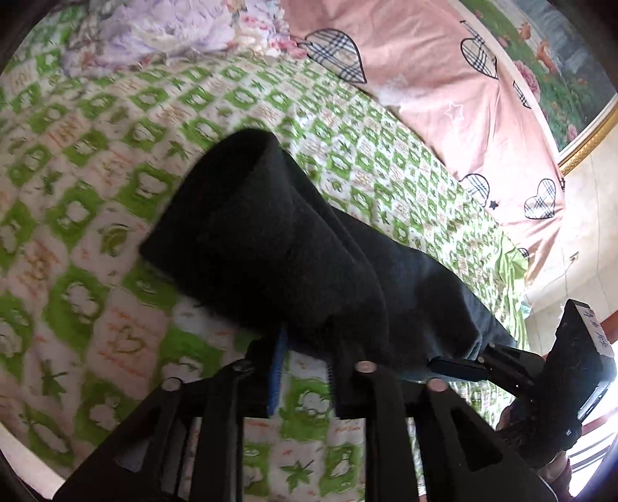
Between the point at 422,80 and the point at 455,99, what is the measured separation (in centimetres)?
9.6

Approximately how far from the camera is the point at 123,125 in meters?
0.139

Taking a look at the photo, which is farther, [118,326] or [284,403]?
[284,403]

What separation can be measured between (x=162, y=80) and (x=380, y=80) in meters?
0.448

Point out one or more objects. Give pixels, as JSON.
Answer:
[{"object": "green-and-white checked bedsheet", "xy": [77, 216]}]

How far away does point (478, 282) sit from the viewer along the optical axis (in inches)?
17.36

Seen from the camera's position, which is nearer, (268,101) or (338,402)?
(338,402)

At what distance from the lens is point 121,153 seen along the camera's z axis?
132 millimetres

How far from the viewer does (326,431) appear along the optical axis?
13.0cm

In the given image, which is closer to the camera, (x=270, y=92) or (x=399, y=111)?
(x=270, y=92)

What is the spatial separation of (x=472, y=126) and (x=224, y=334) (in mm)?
681

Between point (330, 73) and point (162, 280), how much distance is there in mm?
530

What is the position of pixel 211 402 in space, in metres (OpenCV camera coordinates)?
(-0.028, 0.043, 0.058)

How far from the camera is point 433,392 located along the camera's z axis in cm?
6.2

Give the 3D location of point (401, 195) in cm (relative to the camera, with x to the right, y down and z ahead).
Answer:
(16.2, -10.8, 36.5)

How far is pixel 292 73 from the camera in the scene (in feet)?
1.140

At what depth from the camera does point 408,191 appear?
1.316ft

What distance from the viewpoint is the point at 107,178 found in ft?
0.394
